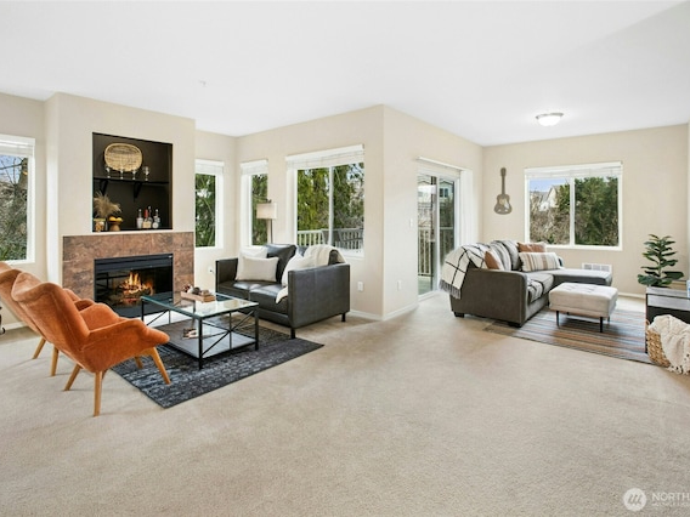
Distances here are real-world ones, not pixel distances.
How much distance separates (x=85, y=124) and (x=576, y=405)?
5517mm

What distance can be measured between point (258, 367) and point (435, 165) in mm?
4275

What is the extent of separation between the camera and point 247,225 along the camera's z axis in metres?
6.85

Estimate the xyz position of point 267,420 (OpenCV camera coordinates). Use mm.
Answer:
(-478, 1007, 2459)

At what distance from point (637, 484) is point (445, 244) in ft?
16.9

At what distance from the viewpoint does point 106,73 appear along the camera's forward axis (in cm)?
384

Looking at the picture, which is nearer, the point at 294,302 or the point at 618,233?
the point at 294,302

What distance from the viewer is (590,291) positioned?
177 inches

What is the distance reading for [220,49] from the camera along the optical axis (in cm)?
333

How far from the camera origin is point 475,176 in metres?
7.30

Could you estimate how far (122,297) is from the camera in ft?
16.5

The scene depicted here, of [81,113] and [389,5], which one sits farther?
[81,113]

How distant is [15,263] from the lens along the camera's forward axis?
4.53 m

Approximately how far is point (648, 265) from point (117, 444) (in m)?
7.16

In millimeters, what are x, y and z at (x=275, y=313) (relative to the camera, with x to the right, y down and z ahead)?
(-754, 598, 4288)

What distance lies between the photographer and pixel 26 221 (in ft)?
15.3

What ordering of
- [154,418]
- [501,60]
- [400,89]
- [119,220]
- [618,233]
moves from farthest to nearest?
[618,233], [119,220], [400,89], [501,60], [154,418]

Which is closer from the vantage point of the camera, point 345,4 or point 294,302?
point 345,4

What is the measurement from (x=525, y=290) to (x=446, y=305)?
57.1 inches

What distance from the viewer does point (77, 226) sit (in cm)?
451

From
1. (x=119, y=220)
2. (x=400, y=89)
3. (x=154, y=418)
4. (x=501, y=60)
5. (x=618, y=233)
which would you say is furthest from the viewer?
(x=618, y=233)

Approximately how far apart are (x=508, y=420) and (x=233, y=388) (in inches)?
74.5

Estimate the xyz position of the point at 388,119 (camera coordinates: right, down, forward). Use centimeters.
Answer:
(53, -170, 484)
